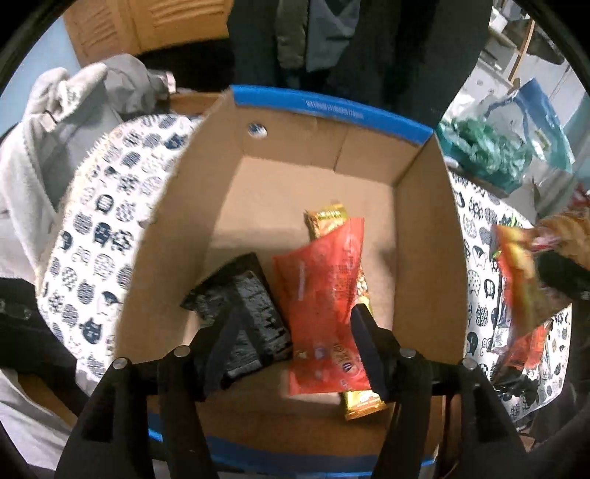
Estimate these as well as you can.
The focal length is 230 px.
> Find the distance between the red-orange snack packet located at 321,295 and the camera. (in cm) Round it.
18 cm
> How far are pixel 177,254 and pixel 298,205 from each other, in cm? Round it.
15 cm
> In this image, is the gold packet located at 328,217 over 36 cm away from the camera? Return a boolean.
false
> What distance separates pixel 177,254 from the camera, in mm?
173 mm
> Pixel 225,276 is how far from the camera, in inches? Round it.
8 in
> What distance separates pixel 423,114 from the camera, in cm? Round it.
32 cm
